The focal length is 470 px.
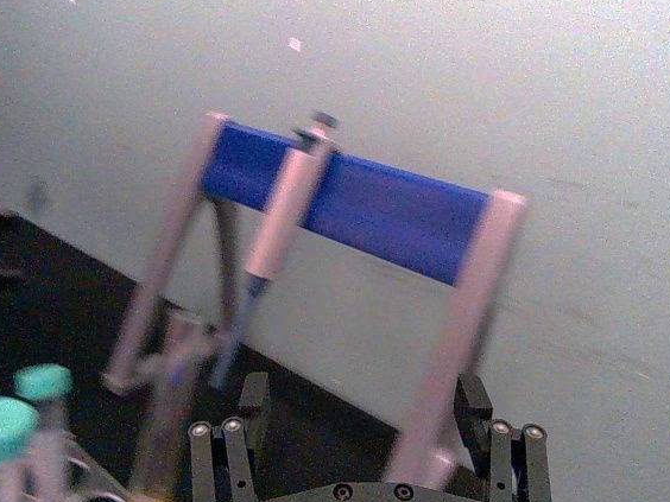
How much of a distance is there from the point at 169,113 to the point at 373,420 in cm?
46.5

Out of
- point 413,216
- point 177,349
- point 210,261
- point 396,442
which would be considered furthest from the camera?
point 210,261

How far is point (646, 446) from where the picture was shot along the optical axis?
15.11 inches

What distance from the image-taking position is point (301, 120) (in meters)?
0.52

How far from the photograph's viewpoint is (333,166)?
373mm

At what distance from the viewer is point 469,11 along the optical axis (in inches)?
16.11

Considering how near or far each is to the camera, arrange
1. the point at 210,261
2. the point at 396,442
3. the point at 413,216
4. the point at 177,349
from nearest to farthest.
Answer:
the point at 177,349, the point at 413,216, the point at 396,442, the point at 210,261

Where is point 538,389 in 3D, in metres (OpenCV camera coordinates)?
(0.184, 0.126, 0.421)

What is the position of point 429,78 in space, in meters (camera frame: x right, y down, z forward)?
(0.089, -0.163, 0.437)

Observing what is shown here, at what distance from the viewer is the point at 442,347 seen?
12.31 inches

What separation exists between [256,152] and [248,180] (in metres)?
0.03

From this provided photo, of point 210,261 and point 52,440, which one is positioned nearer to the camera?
point 52,440

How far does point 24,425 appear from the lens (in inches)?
8.69

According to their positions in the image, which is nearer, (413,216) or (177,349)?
(177,349)

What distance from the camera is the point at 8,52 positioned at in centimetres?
79.2

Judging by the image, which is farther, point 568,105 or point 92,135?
point 92,135

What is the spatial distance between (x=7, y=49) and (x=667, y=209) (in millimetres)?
976

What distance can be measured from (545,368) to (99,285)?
568 millimetres

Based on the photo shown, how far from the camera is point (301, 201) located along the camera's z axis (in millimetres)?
361

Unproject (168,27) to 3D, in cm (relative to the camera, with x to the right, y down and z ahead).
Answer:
(-21.8, -29.2, 60.3)

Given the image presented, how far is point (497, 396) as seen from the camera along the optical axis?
44.0 centimetres

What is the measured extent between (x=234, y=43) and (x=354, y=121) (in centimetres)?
19.2

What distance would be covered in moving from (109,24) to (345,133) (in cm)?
42.1
